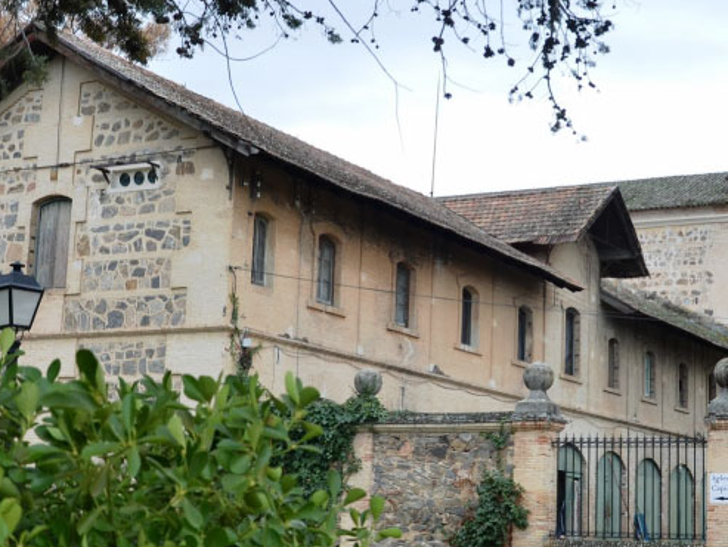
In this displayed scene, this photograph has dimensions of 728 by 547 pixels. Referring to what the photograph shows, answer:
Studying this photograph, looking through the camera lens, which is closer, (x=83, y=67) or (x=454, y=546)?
(x=454, y=546)

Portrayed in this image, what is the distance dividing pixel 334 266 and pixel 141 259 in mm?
3222

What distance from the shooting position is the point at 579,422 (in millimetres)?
28560

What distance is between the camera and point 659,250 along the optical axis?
40.7 m

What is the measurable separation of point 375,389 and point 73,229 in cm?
554

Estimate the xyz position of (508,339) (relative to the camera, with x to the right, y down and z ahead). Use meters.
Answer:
(2.81, 1.28, 26.80)

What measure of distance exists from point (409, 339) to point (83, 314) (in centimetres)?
577

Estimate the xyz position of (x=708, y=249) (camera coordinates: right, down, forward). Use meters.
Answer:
(10.01, -0.71, 39.80)

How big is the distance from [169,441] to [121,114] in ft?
62.0

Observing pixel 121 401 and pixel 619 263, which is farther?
pixel 619 263

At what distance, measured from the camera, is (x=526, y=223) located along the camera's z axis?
28114 mm

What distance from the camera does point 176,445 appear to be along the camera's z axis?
3004 mm

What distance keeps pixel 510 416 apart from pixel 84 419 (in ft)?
49.6

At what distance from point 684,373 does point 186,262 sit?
1821 centimetres

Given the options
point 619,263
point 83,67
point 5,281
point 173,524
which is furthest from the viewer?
point 619,263

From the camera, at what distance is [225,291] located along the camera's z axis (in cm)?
1983

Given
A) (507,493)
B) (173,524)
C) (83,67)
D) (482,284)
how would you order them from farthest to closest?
(482,284) → (83,67) → (507,493) → (173,524)

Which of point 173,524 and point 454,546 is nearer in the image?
point 173,524

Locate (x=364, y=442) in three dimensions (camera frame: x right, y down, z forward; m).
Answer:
(0.00, 2.29, 18.83)

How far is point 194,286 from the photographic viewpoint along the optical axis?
20.1m

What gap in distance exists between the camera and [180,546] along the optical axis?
282 cm

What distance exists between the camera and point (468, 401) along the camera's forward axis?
2529cm

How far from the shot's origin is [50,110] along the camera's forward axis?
2219 cm
